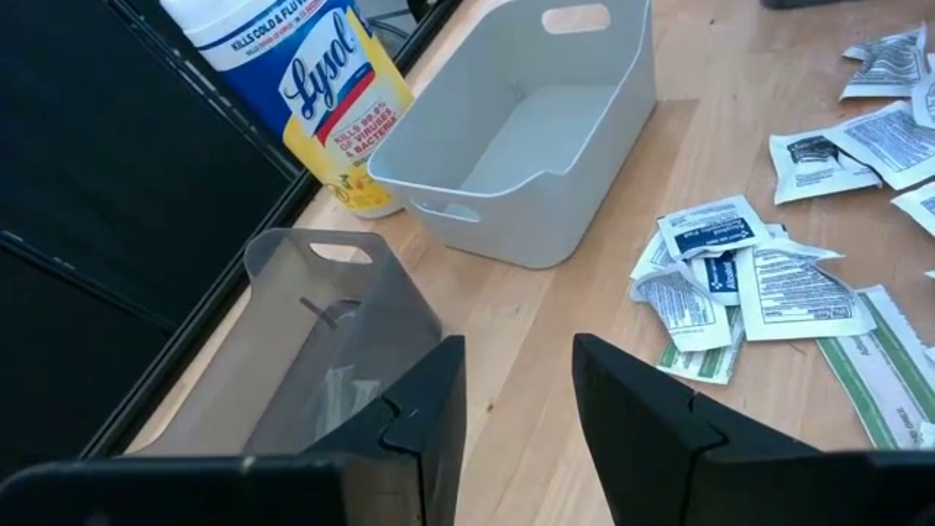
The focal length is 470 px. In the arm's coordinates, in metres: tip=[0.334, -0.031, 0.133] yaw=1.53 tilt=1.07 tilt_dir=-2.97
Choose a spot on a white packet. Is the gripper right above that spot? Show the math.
White packet: at (799, 304)
Where the gripper would land: (614, 497)
Error right in the picture ≈ 0.102 m
Error up in the picture ≈ 0.072 m
Picture right, in the arm's axes = (cos(yaw), sin(yaw)) = (cos(1.53), sin(1.53)) = (0.041, 0.999)
Picture up, in the arm's axes = (-sin(yaw), cos(yaw)) = (-0.999, 0.041)
Move = error right × picture right + error up × picture up = 0.102 × (0.041, 0.999) + 0.072 × (-0.999, 0.041) = (-0.068, 0.105) m
Goal = tip + move = (0.334, -0.031) + (-0.068, 0.105) = (0.266, 0.074) m
Distance to move = √((-0.068)² + 0.105²) = 0.125 m
Lined up (within 0.02 m)? 0.125 ≥ 0.02, so no
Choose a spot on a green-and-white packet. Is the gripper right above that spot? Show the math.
Green-and-white packet: at (881, 366)
Where the gripper would land: (614, 497)
Error right in the picture ≈ 0.120 m
Error up in the picture ≈ 0.038 m
Picture right, in the arm's axes = (cos(yaw), sin(yaw)) = (cos(1.53), sin(1.53)) = (0.041, 0.999)
Picture up, in the arm's axes = (-sin(yaw), cos(yaw)) = (-0.999, 0.041)
Move = error right × picture right + error up × picture up = 0.120 × (0.041, 0.999) + 0.038 × (-0.999, 0.041) = (-0.033, 0.121) m
Goal = tip + move = (0.334, -0.031) + (-0.033, 0.121) = (0.301, 0.090) m
Distance to move = √((-0.033)² + 0.121²) = 0.125 m
Lined up (within 0.02 m)? 0.125 ≥ 0.02, so no
